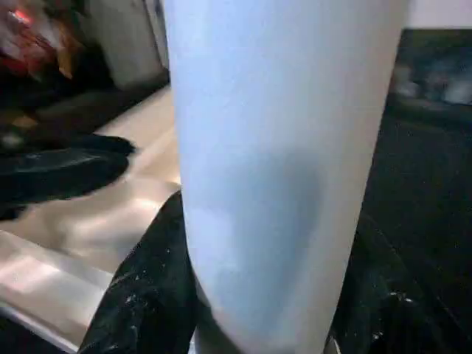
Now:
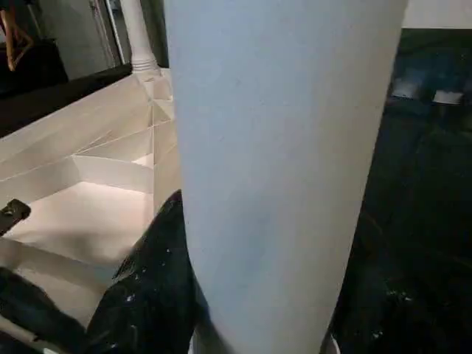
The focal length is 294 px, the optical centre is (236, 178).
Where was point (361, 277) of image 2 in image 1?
on the gripper
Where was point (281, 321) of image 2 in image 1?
out of view
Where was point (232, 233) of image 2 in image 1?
out of view
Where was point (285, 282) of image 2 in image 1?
out of view
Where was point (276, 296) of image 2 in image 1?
out of view
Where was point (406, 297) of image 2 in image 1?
on the gripper
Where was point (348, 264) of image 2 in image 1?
on the gripper
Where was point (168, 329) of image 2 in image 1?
on the gripper
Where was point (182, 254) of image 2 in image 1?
on the gripper
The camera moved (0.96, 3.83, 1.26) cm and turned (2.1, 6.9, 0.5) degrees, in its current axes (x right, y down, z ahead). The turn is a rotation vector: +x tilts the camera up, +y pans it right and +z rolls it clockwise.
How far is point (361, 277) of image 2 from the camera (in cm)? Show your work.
Same point in image 1: it moves with the camera, so can't triangulate
Depth by eye ≈ 6.5 cm
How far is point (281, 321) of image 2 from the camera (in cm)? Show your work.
Same point in image 1: out of view, so can't triangulate
Depth by eye ≈ 6.8 cm
